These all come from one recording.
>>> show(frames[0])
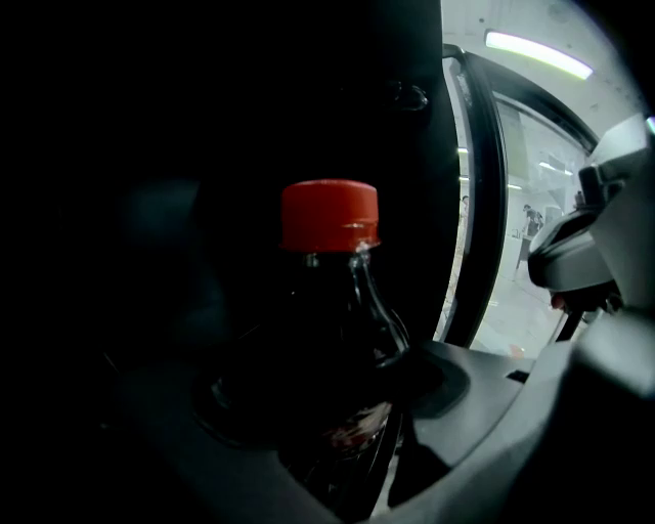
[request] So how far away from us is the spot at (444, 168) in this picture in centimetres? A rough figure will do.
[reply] about 12 cm
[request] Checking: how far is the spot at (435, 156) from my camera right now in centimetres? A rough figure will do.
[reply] about 12 cm
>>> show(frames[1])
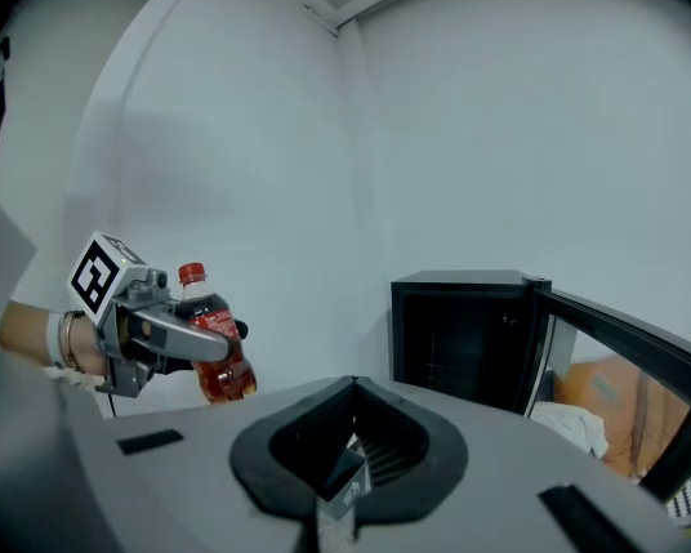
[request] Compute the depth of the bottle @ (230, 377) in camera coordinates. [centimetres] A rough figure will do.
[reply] about 18 cm
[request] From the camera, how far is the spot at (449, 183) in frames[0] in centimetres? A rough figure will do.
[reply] about 13 cm
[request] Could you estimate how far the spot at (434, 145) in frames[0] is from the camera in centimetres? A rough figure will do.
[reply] about 12 cm
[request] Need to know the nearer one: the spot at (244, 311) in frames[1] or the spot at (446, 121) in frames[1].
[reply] the spot at (244, 311) in frames[1]
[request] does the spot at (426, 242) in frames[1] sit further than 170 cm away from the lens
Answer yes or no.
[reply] no
